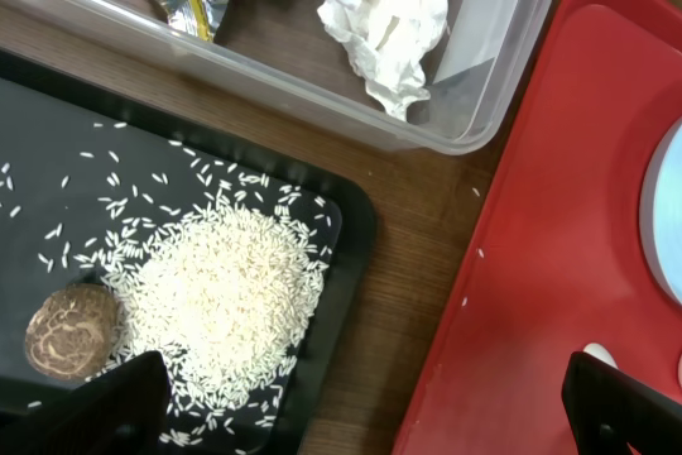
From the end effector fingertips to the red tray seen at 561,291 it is 243 mm.
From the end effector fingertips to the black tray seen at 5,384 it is 227 mm.
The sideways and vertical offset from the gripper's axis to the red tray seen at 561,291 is 139 mm right and 98 mm down.
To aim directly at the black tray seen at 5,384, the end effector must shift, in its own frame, down.
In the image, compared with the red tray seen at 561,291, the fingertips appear lower.
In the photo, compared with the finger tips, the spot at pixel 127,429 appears lower.
